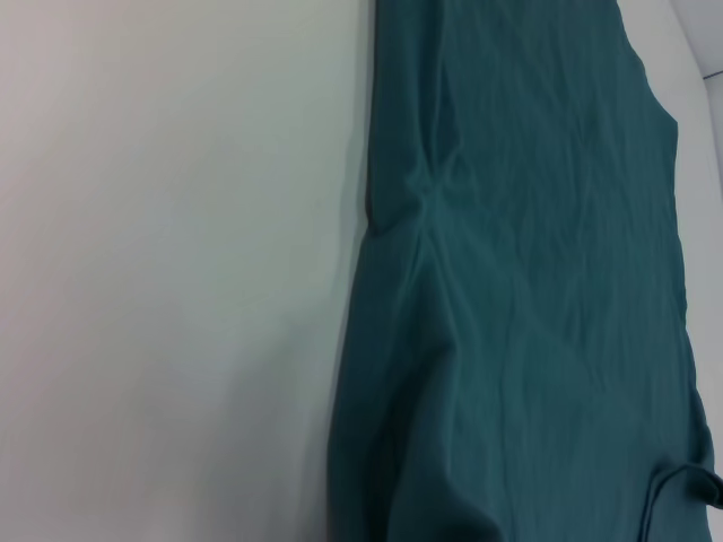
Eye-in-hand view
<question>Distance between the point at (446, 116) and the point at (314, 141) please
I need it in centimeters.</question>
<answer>7.2 cm</answer>
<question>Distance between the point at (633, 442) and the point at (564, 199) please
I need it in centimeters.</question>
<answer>16.7 cm</answer>
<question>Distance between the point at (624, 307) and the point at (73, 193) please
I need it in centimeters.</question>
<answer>43.1 cm</answer>
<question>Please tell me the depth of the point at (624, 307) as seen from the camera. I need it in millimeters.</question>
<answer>505 mm</answer>
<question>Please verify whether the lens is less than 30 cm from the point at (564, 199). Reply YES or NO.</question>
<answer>NO</answer>
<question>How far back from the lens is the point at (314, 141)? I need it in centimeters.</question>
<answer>25.1 cm</answer>
